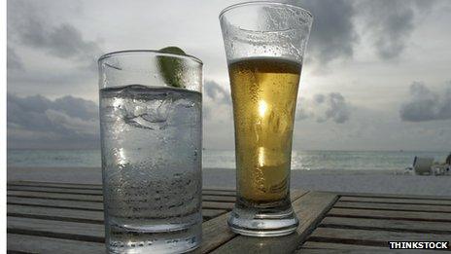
Tell me the width of the glass of water with ice near [151, 150] in the real world. Answer in centimeters. A rough figure will do. Digits only. 7
Quick question, how long is the glass rim near [148, 52], in centimeters? A rough figure will do. Digits only. 7
What is the length of the glass of water with ice near [151, 150] at its widest or tallest, whichever is longer, in centimeters? A rough figure will do. Digits only. 14
How much length does the amber beer have, in centimeters? A rough figure will do. Digits only. 12
What is the depth value of the glass of water with ice near [151, 150], in centimeters? A rough figure will do. Digits only. 44
